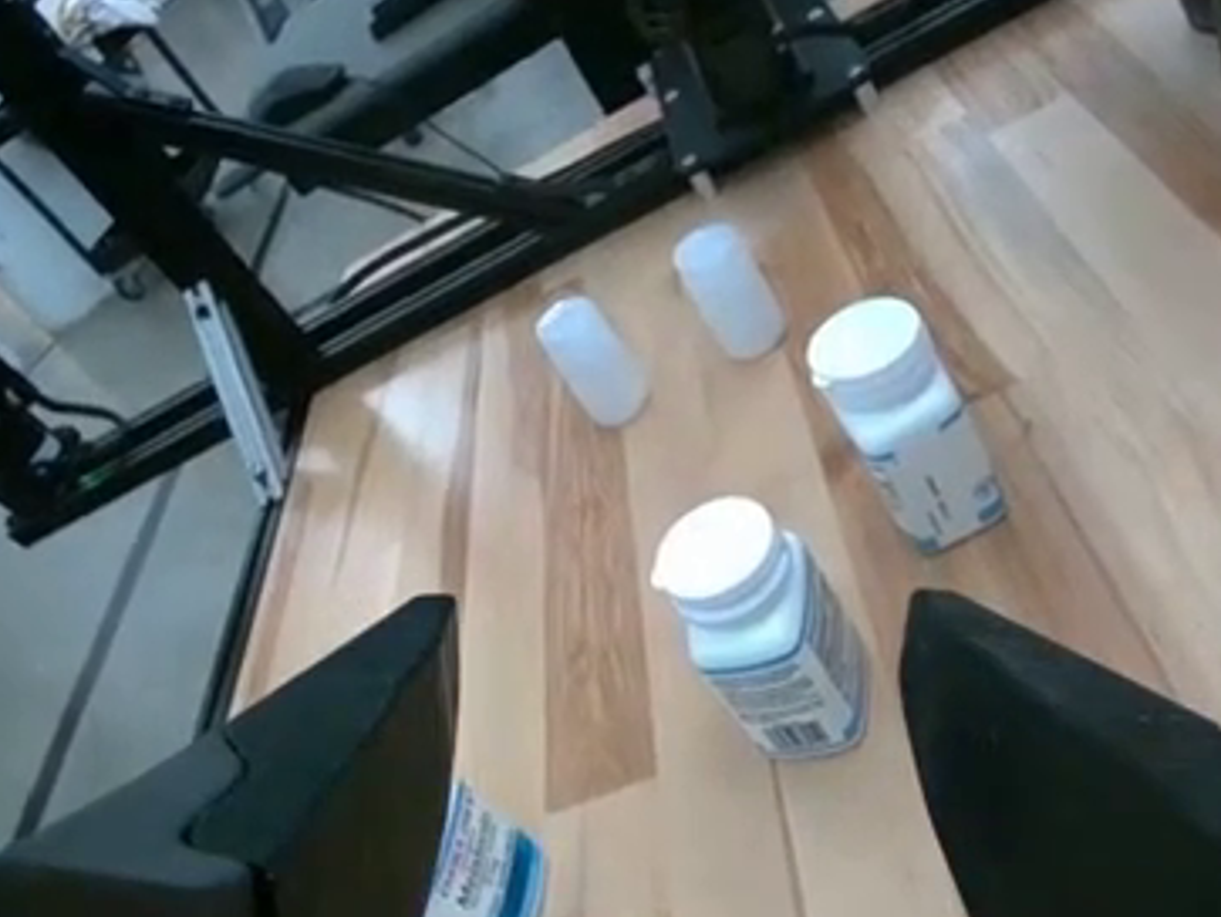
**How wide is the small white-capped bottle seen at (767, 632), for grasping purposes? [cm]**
about 5 cm

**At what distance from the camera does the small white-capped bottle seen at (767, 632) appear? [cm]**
about 33 cm

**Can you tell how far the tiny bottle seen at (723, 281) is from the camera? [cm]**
about 51 cm

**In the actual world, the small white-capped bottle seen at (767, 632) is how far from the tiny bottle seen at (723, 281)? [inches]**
about 9 in

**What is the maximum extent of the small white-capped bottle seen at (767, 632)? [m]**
about 0.09 m

